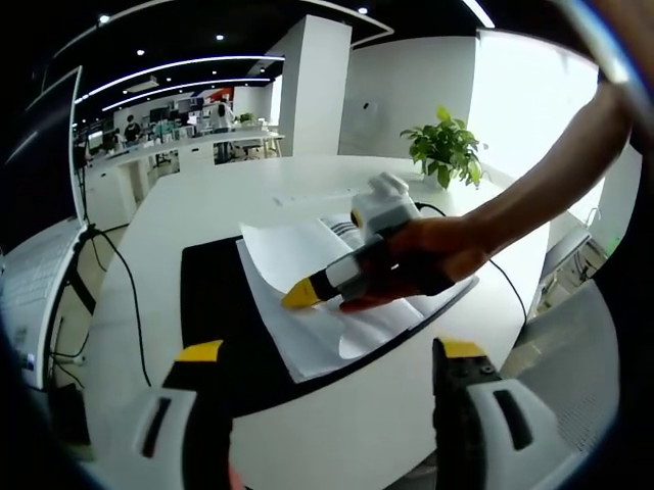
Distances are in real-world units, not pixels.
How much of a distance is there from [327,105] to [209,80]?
546.2 cm

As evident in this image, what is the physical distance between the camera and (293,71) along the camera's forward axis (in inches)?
84.75

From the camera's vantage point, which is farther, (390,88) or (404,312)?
(390,88)

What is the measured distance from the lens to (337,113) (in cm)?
270.0

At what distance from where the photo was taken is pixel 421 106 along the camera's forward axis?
2248 mm

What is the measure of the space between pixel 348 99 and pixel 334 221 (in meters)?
3.690

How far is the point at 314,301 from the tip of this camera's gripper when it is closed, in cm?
11.7

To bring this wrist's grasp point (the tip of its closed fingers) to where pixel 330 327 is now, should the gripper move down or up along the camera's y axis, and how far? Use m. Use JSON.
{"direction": "down", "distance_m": 0.042}

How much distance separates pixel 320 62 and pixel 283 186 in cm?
263.7

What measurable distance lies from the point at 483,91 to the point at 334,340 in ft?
9.545

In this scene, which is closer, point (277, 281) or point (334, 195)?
point (277, 281)

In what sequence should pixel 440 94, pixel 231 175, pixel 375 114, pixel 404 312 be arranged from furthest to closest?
pixel 375 114 → pixel 440 94 → pixel 231 175 → pixel 404 312

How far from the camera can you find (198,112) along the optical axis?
349.8 cm

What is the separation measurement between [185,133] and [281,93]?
152.3 centimetres

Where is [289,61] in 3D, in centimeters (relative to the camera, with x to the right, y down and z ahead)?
(-56.1, -255.6, 214.9)

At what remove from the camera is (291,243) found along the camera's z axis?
39.1 cm

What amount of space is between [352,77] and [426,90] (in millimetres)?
1514

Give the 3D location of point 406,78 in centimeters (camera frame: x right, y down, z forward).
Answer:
(108.4, -238.1, 224.0)

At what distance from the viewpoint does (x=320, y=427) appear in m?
0.150

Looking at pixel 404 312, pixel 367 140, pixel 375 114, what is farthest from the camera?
pixel 367 140

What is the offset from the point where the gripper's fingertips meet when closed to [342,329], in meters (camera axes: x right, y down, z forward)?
(0.012, 0.044, 0.134)

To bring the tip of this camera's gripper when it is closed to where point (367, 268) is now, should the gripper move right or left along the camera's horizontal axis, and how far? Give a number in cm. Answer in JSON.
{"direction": "right", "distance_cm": 3.4}

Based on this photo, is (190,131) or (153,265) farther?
(190,131)

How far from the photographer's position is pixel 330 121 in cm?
273.3

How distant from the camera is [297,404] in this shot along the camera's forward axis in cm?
16.9

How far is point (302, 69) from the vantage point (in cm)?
206.3

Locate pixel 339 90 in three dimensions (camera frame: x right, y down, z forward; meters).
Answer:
(0.138, -2.194, 2.480)
